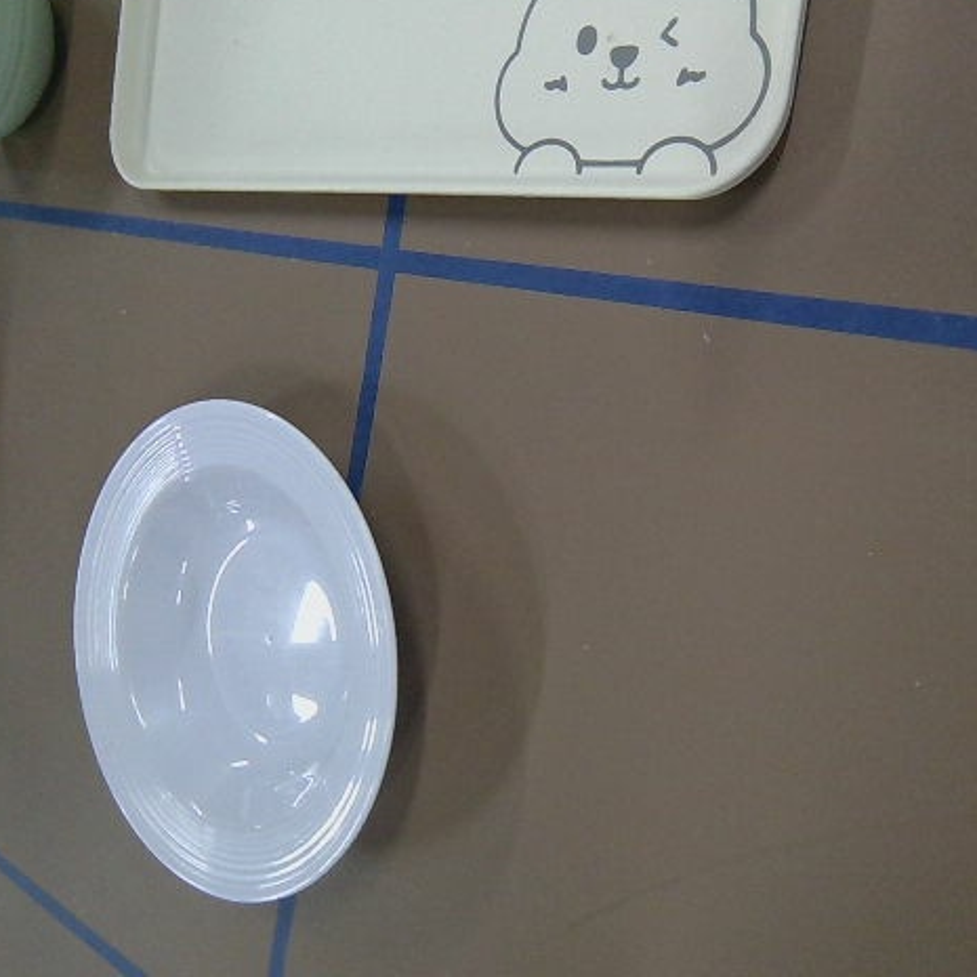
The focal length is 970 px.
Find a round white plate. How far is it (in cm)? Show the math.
Location: (236, 652)
Edges: (235, 402), (235, 900)
Apparent size = 900 − 402 = 498 px
Physical size ≈ 22.0 cm
Depth = focal length × physical size ÷ apparent size = 970 × 22.0 ÷ 498 = 42.9 cm
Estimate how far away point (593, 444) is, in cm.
36.5
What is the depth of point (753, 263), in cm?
33.0
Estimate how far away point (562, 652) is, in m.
0.373
